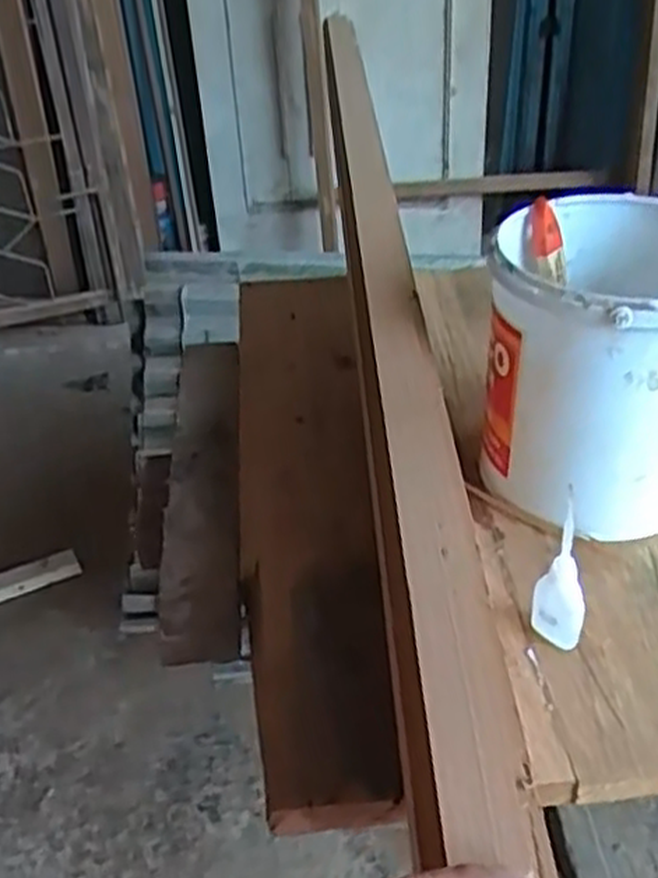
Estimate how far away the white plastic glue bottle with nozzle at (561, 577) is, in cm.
56.3
